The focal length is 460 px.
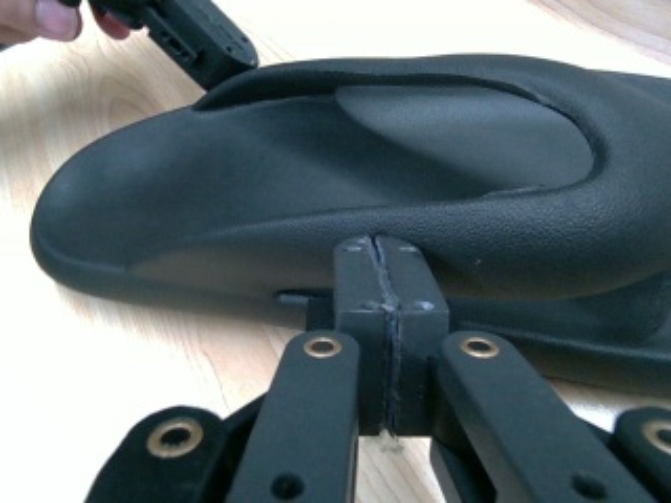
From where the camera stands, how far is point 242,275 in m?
0.134

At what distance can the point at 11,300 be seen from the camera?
200 mm

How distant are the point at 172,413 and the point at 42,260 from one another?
154 mm

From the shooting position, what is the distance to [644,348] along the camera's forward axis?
10.5 centimetres

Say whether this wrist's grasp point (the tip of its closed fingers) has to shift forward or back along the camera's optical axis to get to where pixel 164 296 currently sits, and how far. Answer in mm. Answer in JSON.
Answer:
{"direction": "forward", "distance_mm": 50}

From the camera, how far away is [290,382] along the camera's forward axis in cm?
6.4

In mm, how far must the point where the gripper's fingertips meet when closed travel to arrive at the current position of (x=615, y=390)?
69

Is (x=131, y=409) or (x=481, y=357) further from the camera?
(x=131, y=409)

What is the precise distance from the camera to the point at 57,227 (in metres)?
0.181

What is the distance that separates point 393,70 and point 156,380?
133 millimetres

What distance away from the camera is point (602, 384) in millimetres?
114

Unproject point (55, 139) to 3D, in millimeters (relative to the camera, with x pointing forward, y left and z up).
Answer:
(257, 158, 64)

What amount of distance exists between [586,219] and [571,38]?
15.5 centimetres

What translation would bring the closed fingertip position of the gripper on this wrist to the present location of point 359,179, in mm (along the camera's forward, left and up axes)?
(38, 1, 30)

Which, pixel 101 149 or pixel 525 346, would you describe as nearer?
pixel 525 346

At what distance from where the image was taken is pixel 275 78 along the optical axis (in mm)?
171

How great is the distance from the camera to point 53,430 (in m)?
0.161

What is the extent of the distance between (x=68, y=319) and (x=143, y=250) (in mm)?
55

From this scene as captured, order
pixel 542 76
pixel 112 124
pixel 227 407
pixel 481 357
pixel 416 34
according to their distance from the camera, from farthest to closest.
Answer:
pixel 112 124 > pixel 416 34 > pixel 227 407 > pixel 542 76 > pixel 481 357

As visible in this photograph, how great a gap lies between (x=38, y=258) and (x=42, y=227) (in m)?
0.013

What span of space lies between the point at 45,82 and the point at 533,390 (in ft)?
1.122

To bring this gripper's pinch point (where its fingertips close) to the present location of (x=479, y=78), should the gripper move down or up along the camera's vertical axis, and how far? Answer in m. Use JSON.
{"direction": "up", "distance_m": 0.054}

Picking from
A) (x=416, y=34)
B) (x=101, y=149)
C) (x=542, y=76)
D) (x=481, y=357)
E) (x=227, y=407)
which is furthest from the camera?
(x=416, y=34)

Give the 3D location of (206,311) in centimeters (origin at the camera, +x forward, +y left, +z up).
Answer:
(16.1, 4.6, -2.1)

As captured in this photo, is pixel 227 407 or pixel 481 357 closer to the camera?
pixel 481 357

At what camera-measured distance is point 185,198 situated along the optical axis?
17.1 cm

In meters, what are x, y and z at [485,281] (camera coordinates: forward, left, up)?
(0.095, -0.031, -0.006)
